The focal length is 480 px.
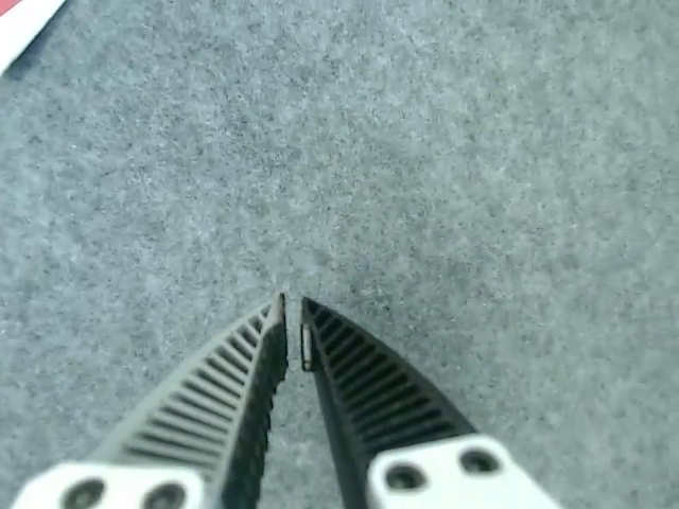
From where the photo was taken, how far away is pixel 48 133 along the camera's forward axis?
16.7cm

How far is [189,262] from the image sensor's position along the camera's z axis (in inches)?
7.06

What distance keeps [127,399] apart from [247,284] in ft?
0.194

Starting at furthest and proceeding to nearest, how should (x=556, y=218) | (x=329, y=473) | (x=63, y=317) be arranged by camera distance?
(x=556, y=218) → (x=329, y=473) → (x=63, y=317)

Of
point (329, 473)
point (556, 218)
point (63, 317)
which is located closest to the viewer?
point (63, 317)

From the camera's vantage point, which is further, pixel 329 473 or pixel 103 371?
pixel 329 473

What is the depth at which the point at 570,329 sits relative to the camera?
8.77 inches

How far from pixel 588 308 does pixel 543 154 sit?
7.5 cm

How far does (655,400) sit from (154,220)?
24.6cm

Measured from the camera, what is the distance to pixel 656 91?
0.234m

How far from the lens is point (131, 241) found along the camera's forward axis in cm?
17.4

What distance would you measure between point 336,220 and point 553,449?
146 millimetres

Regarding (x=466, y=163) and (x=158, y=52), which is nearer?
(x=158, y=52)

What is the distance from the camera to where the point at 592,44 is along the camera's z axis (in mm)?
224

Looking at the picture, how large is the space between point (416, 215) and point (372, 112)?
0.152ft

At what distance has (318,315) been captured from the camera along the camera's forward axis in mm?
121

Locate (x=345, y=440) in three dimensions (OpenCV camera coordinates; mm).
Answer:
(1, 33, 86)

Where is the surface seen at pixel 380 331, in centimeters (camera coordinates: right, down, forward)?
(1.8, 3.2, 19.9)

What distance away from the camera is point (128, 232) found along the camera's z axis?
6.87 inches

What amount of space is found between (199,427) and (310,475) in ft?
0.403

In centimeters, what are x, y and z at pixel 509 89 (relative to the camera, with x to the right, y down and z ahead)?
(7.7, -7.4, 21.3)

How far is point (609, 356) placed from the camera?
0.229m

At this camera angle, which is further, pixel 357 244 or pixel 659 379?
pixel 659 379
